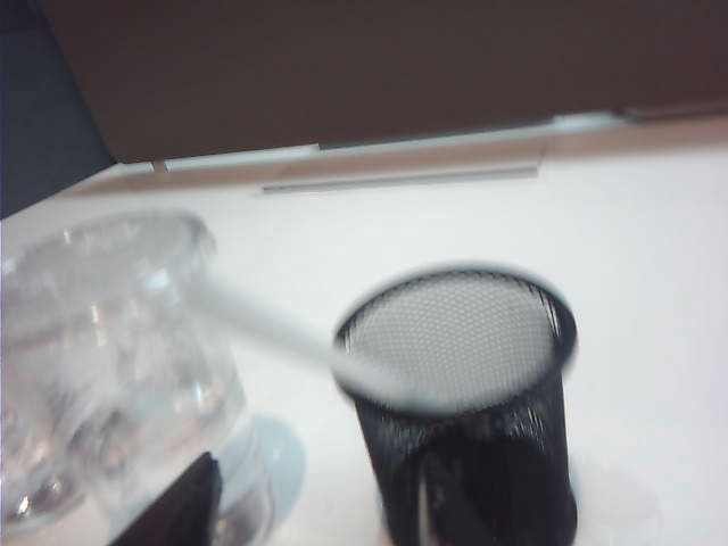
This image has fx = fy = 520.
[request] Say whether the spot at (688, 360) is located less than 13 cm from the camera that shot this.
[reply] No
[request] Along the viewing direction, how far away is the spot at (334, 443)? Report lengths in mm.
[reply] 286
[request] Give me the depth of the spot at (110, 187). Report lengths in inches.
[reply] 36.5
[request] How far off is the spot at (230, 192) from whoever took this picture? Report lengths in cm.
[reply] 74.9
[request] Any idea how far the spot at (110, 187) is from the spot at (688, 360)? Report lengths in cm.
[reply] 92.6
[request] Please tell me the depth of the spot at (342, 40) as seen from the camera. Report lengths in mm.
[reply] 699
